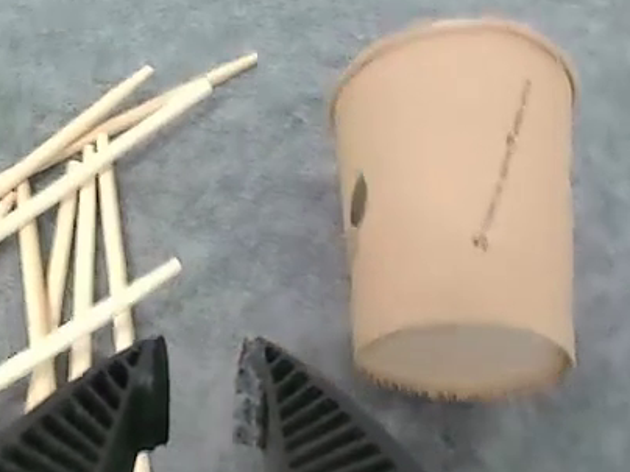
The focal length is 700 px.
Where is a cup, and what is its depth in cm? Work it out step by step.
Position in the image: (465, 204)
Opposite edges: (453, 19), (453, 398)
Span in pixels = 398 - 19 = 379 px
True span ≈ 9.8 cm
Distance from the camera = focal length * true span / span in pixels = 700 * 9.8 / 379 = 18.1 cm
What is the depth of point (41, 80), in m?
0.278
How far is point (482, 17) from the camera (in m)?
0.291
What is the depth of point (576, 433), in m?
0.192
